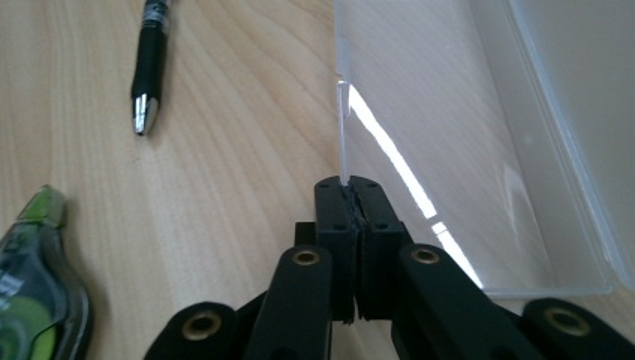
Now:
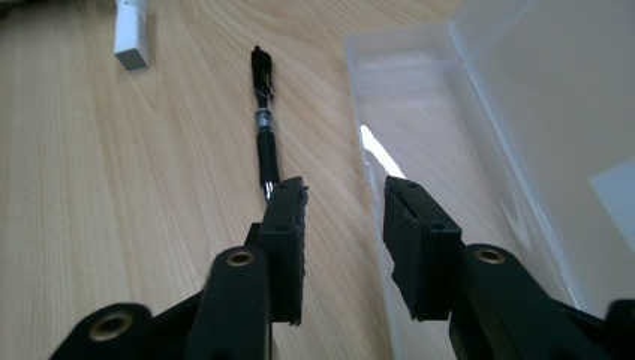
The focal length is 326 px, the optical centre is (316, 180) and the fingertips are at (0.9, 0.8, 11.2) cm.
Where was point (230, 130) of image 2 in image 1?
[114, 27]
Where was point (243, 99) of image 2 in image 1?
out of view
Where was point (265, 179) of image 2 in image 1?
[140, 88]
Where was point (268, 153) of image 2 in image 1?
[151, 56]
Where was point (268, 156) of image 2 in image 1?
[150, 60]
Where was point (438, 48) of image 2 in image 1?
out of view
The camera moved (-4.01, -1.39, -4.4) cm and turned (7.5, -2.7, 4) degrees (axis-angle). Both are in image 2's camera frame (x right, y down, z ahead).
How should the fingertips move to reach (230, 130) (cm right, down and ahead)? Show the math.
In image 1: (114, 27)
Lens distortion: small
Without the rotation = (114, 27) rotated by (-7.5, 2.7, -4) degrees = (136, 92)
Disparity in x = 136 - 230 = -94 px
Pixels from centre = 136 - 316 = -180 px
Depth = (focal length * move right - pixels from centre * move ahead) / disparity = (326 * (-4.01) - (-180) * (-4.4)) / (-94) = (-1307.26 - 792) / (-94) = -2099.26 / (-94) = 22.3 cm
Right of the camera = (x - centre x) * depth / focal length = (230 - 316) * 22.3 / 326 = -5.9 cm
Down from the camera = (y - centre y) * depth / focal length = (130 - 180) * 22.3 / 326 = -3.4 cm
Offset = (right, down, depth) - fingertips = (-5.9, -3.4, 22.3) - (0.9, 0.8, 11.2) = (-6.8, -4.2, 11.1) cm
Between the fingers? no
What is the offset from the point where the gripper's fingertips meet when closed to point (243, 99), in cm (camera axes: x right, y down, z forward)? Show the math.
In image 1: out of view, so can't triangulate
Depth ~ 23.4 cm
Right of the camera = (x - centre x) * depth / focal length = (243 - 316) * 23.4 / 326 = -5.2 cm
Down from the camera = (y - centre y) * depth / focal length = (99 - 180) * 23.4 / 326 = -5.8 cm
Offset = (right, down, depth) - fingertips = (-5.2, -5.8, 23.4) - (0.9, 0.8, 11.2) = (-6.1, -6.6, 12.2) cm
Between the fingers? no
